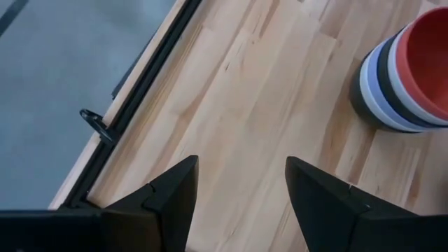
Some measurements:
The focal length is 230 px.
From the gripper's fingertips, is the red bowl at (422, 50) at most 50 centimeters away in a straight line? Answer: Yes
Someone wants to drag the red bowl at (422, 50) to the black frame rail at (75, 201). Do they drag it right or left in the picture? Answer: Left
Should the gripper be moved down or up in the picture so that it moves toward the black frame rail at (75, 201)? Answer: Down
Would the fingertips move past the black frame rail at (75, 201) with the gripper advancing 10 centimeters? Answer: No
